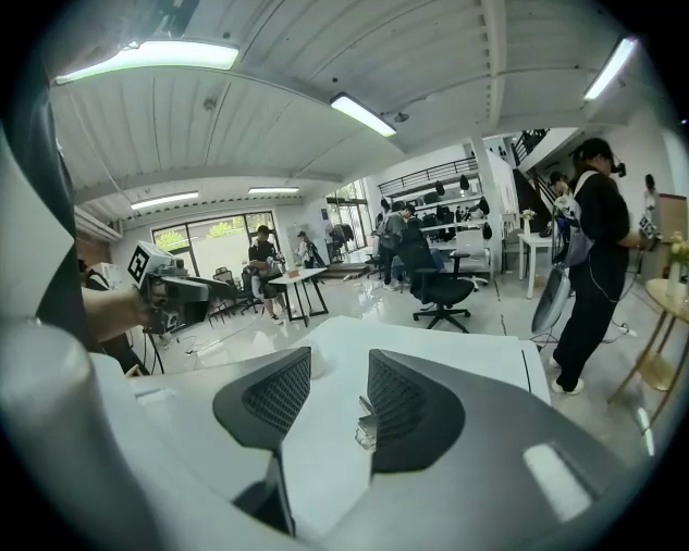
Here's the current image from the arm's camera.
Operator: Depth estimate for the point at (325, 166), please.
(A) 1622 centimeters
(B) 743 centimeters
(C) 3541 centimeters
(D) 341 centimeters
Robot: D
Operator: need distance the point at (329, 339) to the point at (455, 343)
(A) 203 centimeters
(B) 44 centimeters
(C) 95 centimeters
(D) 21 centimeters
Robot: B
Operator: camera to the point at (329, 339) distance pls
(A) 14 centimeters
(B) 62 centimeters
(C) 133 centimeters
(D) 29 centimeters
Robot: B
